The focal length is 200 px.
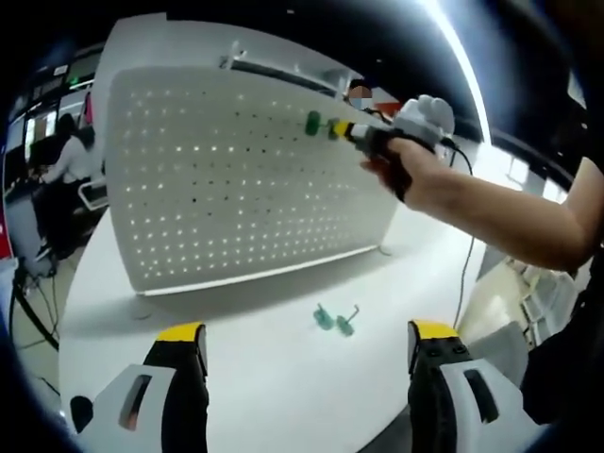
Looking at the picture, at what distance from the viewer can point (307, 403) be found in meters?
0.200

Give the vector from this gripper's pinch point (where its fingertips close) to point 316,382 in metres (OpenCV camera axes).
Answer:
(0.019, 0.172, 0.110)

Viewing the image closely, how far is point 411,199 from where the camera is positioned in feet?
0.729

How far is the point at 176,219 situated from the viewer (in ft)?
0.850

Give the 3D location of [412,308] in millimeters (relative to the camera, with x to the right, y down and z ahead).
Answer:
(262, 187, 413)

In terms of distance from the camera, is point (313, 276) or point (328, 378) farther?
point (313, 276)

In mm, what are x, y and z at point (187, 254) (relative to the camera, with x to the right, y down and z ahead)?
(-199, 39, 296)

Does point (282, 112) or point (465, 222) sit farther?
point (282, 112)

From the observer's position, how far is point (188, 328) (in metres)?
0.086

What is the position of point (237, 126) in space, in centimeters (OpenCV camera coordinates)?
(-9.5, -14.6, 24.4)

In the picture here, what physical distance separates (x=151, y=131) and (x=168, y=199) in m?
0.102

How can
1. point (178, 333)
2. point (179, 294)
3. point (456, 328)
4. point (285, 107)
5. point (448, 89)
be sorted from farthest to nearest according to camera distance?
point (448, 89) > point (456, 328) > point (179, 294) > point (285, 107) > point (178, 333)

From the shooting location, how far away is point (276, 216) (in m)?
0.363

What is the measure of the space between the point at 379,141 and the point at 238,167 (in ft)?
0.678

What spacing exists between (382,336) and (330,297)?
0.138 m

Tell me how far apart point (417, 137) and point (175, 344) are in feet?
0.991

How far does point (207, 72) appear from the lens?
0.176 meters

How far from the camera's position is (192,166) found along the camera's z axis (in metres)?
0.237

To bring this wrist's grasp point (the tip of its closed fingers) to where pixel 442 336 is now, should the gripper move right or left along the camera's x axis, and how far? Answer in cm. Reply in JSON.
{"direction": "right", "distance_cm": 7.4}

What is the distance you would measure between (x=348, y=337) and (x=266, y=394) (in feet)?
0.589

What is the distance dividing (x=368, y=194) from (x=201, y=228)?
391 mm

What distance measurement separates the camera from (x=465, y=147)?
360.1 centimetres

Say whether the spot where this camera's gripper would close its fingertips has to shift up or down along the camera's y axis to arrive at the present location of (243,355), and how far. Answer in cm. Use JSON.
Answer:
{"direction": "down", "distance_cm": 13.7}

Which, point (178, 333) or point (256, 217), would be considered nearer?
point (178, 333)

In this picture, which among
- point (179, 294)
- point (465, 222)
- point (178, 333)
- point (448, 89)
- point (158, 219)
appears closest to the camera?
point (178, 333)

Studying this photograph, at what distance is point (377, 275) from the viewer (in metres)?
0.514

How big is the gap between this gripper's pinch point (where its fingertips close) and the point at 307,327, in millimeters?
236
